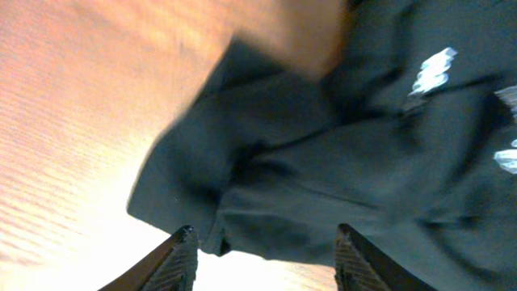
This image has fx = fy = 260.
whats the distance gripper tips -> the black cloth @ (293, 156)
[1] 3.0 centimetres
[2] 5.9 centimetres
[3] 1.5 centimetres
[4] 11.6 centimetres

4

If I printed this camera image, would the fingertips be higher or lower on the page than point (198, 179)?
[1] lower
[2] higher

1

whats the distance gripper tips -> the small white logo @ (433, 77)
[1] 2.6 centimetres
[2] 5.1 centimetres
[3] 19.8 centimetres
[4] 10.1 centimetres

3

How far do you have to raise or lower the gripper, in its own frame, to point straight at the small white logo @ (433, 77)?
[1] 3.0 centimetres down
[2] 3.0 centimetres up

2

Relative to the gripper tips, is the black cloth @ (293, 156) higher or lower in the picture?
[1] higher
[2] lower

1

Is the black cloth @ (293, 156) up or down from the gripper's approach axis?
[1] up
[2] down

2

